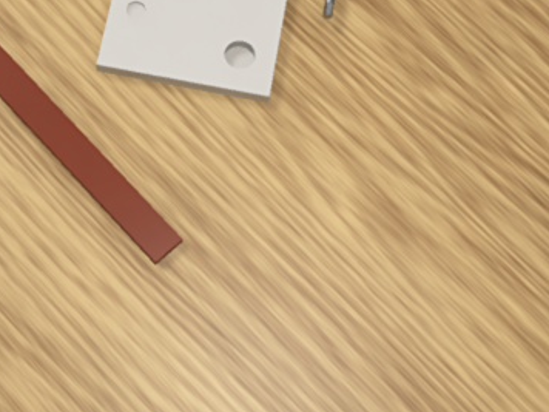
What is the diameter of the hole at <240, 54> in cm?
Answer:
roughly 2.2 cm
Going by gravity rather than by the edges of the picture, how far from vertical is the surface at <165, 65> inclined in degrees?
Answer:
roughly 90 deg
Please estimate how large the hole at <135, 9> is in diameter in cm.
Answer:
roughly 1.4 cm
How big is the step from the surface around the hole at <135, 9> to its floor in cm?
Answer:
roughly 0.3 cm
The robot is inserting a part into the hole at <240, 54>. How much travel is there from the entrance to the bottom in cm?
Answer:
roughly 0.9 cm
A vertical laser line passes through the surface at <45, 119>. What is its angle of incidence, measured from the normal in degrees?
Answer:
roughly 0 deg
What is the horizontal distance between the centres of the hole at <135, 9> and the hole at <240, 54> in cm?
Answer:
roughly 8.0 cm
